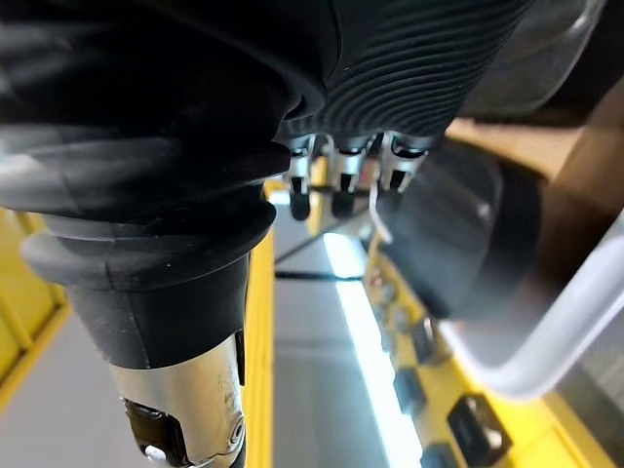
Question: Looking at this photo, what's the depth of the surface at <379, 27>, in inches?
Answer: 2.4 in

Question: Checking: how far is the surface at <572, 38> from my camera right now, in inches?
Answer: 7.3 in

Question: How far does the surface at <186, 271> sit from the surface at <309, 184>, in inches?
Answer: 5.3 in

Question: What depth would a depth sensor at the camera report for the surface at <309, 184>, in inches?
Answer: 7.4 in

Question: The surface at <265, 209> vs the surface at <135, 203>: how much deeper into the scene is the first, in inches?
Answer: 1.0 in

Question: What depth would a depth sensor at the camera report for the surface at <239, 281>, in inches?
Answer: 3.2 in

